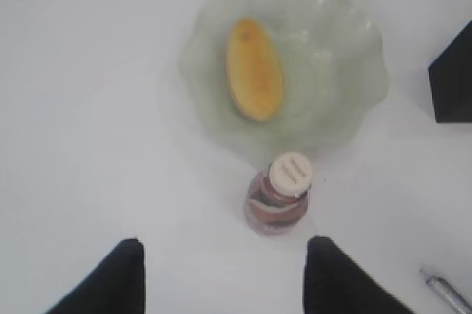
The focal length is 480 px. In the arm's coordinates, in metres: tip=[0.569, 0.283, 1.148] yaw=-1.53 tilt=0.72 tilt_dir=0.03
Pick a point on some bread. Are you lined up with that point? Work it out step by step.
Bread: pixel (253, 66)
Where the gripper would land, going straight down: (212, 307)
Offset right in the image ≈ 0.038 m
Offset up in the image ≈ 0.233 m
Image right, in the arm's axes = (cos(yaw), sin(yaw)) = (cos(-1.53), sin(-1.53)) = (0.041, -0.999)
Image up, in the arm's axes = (-sin(yaw), cos(yaw)) = (0.999, 0.041)
Move = offset right · image right + offset up · image up = 0.038 · (0.041, -0.999) + 0.233 · (0.999, 0.041) = (0.234, -0.028) m
Target = tip + move = (0.569, 0.283) + (0.234, -0.028) = (0.803, 0.255) m
Distance to move = √(0.234² + (-0.028)²) = 0.236 m
Lined up (within 0.02 m)? 0.236 ≥ 0.02, so no
